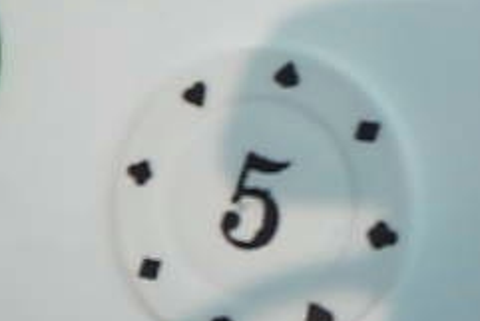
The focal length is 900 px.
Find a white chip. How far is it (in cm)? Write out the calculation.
Location: (265, 234)
Edges: (115, 215), (407, 194)
Size in the image = √((407 - 115)² + (215 - 194)²) = 293 px
Actual size ≈ 3.8 cm
Distance from the camera = focal length × actual size / size in the image = 900 × 3.8 / 293 = 11.7 cm
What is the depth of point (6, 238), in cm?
12.5
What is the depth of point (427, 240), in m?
0.10
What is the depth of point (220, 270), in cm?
11.4
